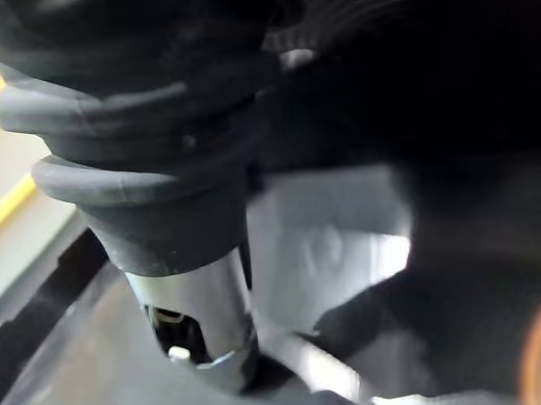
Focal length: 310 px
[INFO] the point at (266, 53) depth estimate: 7 cm
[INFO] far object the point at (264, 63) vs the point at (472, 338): the point at (472, 338)
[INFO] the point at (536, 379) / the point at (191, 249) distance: 9 cm
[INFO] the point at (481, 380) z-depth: 8 cm
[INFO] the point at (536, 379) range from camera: 8 cm
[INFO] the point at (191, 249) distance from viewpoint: 7 cm
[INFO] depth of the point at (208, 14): 6 cm
